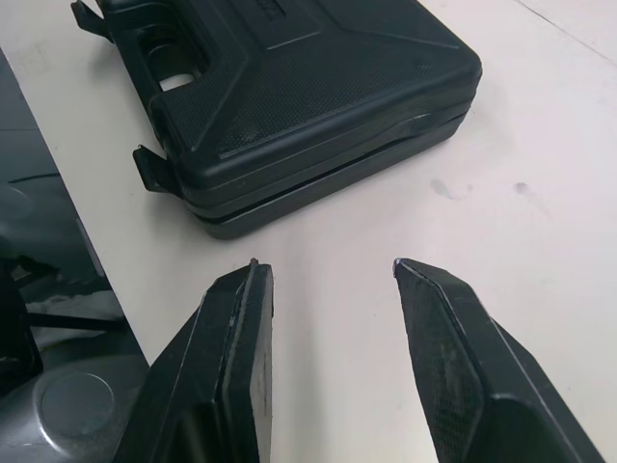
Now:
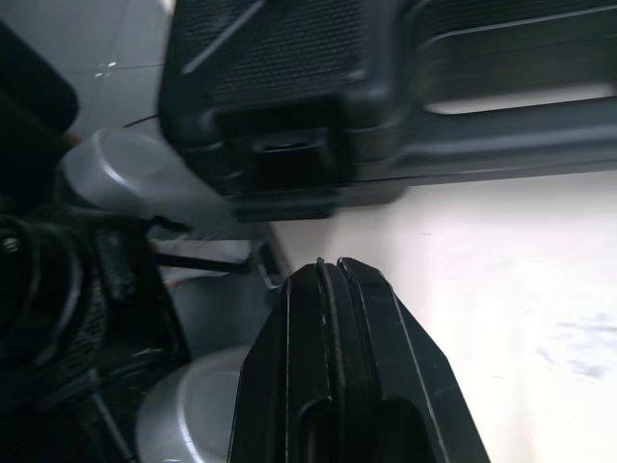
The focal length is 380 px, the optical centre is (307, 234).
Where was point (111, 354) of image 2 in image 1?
out of view
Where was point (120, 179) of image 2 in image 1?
out of view
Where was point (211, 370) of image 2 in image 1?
[66, 372]
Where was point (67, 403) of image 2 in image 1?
out of view
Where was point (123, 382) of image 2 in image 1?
out of view
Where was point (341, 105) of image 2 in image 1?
moved
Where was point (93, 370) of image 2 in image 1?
out of view
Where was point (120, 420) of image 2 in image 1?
out of view
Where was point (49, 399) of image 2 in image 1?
out of view
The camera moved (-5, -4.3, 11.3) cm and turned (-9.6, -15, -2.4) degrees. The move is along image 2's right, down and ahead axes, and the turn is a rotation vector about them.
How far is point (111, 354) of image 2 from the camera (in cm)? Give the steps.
In image 1: out of view, so can't triangulate
Depth by eye ≈ 24.3 cm
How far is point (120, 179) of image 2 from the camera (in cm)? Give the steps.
In image 1: out of view, so can't triangulate
Depth by eye ≈ 31.8 cm
